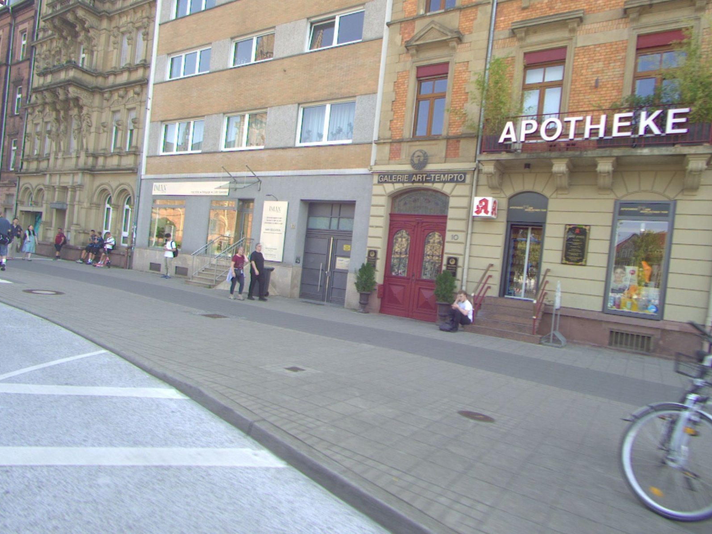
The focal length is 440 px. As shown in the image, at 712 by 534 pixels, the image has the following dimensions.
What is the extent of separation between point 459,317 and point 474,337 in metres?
0.63

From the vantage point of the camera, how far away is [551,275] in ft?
37.3

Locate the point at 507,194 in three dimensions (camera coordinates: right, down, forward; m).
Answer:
(4.25, -1.96, 12.15)

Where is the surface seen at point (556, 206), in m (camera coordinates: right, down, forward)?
(5.33, -1.55, 11.39)

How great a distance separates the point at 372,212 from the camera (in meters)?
14.4

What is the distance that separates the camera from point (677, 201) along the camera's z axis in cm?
993

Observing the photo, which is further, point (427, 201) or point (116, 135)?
point (116, 135)

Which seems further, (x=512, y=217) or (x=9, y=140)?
(x=9, y=140)

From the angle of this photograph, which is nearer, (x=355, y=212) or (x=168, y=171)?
(x=355, y=212)

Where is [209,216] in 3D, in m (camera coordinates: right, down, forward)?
(-6.28, -2.10, 19.36)

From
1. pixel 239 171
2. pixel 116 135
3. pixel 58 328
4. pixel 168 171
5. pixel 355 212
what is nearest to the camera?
pixel 58 328

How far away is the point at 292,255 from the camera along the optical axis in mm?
16560

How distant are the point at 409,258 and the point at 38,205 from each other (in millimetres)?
26398

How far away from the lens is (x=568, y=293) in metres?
11.1

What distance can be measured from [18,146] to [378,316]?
97.4 ft

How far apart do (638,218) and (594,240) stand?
109cm

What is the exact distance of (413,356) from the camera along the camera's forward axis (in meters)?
7.49

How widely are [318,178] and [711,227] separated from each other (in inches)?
458

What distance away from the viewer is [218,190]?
19005 mm

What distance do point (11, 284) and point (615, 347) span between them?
14.8 m

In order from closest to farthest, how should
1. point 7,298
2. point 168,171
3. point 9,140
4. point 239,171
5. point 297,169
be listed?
point 7,298 → point 297,169 → point 239,171 → point 168,171 → point 9,140

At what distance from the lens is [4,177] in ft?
102

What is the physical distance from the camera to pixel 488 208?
11.8 metres
